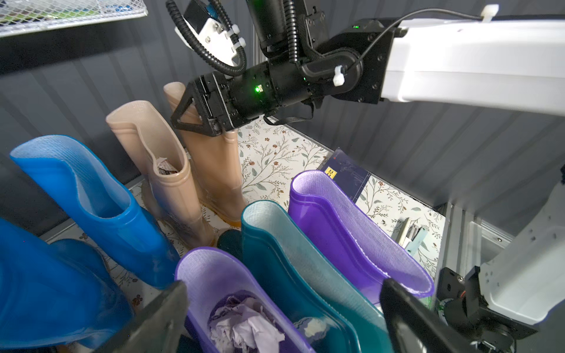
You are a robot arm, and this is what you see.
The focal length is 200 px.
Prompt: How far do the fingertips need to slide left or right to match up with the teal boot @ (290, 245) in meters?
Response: right by 0.008 m

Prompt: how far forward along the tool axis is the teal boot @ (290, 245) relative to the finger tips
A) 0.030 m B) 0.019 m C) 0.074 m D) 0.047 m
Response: C) 0.074 m

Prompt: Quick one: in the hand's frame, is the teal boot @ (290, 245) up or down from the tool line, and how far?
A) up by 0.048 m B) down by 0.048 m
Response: B) down by 0.048 m

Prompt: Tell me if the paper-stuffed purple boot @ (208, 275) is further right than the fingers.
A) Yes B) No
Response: B) No

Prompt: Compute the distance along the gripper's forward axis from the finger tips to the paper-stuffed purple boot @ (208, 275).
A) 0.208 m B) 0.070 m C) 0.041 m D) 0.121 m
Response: B) 0.070 m

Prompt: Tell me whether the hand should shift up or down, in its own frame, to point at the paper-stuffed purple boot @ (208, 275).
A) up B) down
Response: B) down

